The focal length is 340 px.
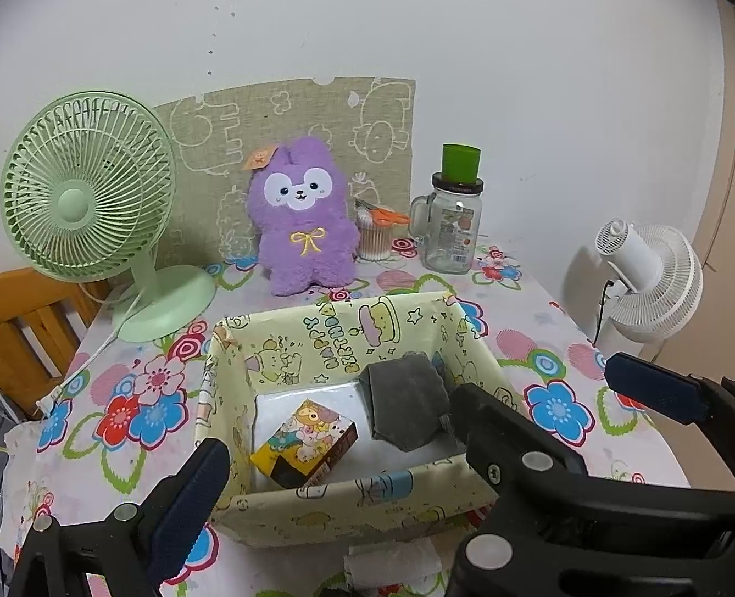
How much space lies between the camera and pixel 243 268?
1.677ft

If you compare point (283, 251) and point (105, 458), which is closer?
point (105, 458)

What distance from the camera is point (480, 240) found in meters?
0.601

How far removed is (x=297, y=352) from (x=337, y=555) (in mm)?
163

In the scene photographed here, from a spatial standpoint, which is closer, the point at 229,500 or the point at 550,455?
the point at 550,455

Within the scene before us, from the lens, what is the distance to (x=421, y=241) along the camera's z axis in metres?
0.509

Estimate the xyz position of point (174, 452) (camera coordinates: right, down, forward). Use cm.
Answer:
(-17.8, 13.4, 24.8)

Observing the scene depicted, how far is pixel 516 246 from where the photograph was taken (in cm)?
66.8

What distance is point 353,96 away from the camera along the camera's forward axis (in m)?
0.448

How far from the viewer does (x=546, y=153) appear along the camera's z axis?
1.834 ft

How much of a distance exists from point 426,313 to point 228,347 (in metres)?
0.163

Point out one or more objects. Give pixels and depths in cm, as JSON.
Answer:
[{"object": "purple plush rabbit", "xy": [302, 219], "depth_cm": 41.9}, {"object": "white tissue", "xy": [392, 565], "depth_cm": 16.7}, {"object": "grey folded cloth", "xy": [406, 403], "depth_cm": 24.4}, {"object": "green desk fan", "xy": [93, 205], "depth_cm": 23.5}, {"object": "pale yellow patterned box", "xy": [357, 505], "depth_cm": 14.1}, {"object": "cartoon tissue pack", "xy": [305, 444], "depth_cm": 23.0}]

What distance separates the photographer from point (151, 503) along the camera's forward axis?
0.064 meters

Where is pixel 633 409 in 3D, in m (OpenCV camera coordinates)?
(0.305, 0.113, 0.281)

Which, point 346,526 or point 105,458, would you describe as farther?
point 105,458

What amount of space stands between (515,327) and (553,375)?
8.4cm

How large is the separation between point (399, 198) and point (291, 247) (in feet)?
0.752

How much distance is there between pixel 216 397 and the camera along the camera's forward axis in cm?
19.5
